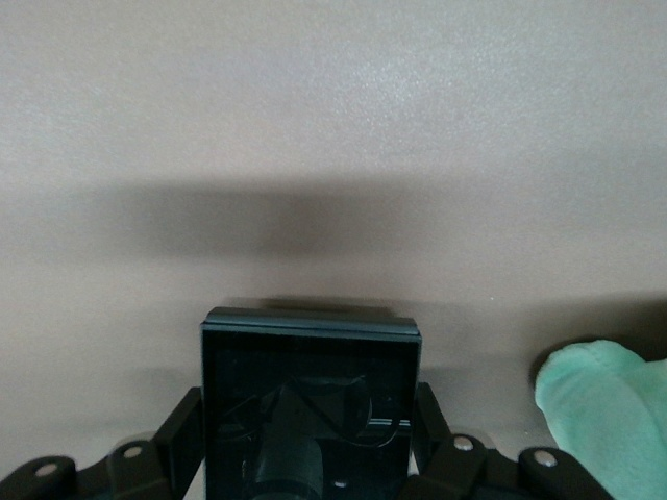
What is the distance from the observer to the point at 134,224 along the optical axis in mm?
148

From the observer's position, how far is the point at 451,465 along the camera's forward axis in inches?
3.95

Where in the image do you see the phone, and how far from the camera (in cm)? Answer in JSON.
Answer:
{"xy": [309, 401], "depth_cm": 13.6}

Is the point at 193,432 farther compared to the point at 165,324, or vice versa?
the point at 165,324

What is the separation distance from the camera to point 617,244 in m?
0.142

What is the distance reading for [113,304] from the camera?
15.6 centimetres

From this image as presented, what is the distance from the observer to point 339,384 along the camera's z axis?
0.135 m

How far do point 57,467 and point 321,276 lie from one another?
9.3cm

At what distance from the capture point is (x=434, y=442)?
11.6 cm

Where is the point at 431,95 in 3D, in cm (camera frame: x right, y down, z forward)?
(3.2, -5.2, 13.4)

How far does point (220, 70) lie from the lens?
135 millimetres

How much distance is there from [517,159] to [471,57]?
3.7cm

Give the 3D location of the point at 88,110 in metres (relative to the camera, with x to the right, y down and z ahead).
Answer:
(-0.087, -0.049, 0.140)

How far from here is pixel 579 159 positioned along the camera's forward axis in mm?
136

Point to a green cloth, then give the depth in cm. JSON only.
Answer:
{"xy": [606, 401], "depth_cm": 12.4}

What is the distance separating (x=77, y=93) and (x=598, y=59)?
175mm

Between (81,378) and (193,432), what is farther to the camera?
(81,378)

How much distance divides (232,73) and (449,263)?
0.100 m

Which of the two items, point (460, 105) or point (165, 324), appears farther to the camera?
point (165, 324)
